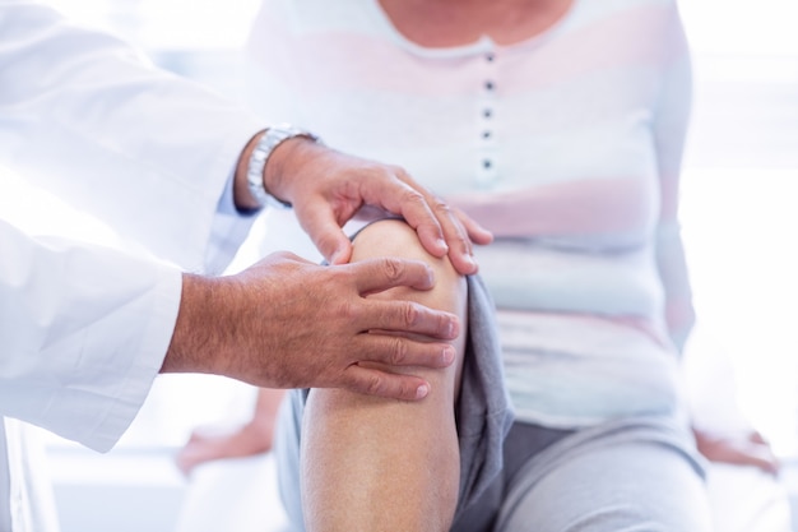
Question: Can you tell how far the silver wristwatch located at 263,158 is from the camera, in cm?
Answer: 97.4 cm.

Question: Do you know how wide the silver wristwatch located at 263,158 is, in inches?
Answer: 1.6 in.

